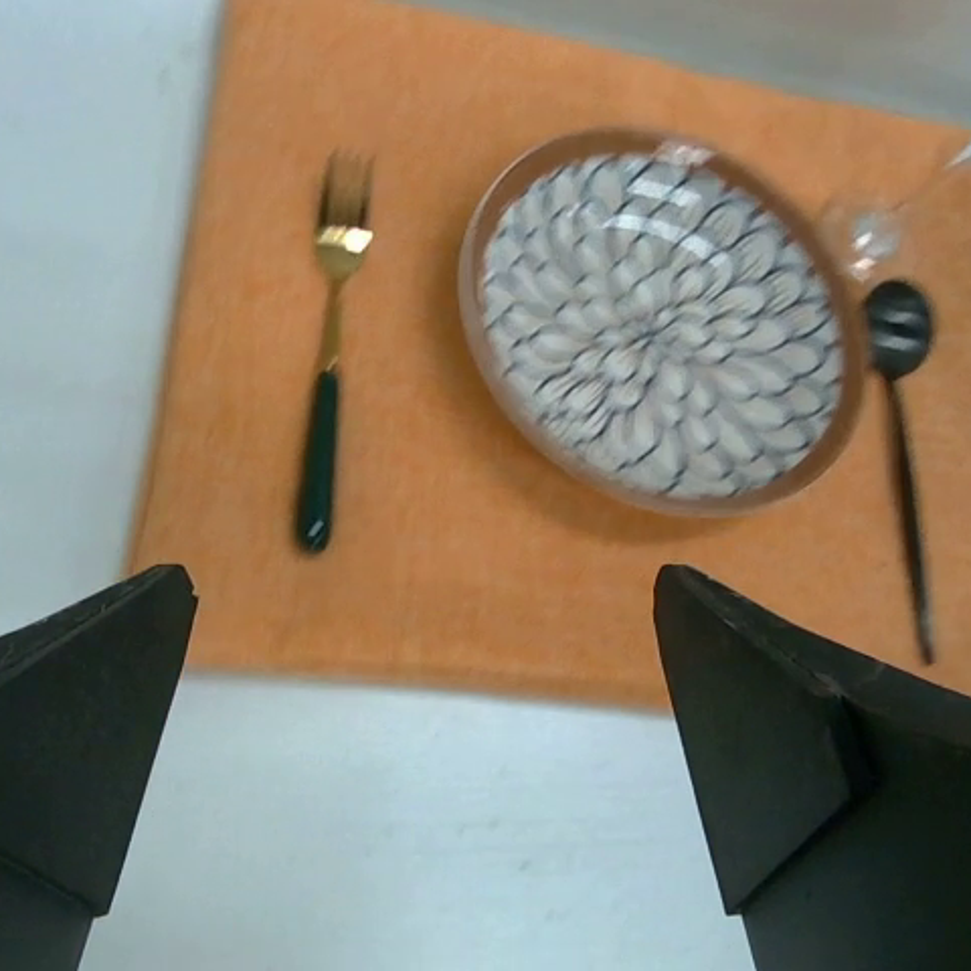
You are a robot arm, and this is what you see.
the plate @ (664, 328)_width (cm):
20
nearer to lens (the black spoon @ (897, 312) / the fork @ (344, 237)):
fork
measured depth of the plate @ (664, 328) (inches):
16
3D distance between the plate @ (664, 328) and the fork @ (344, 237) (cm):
16
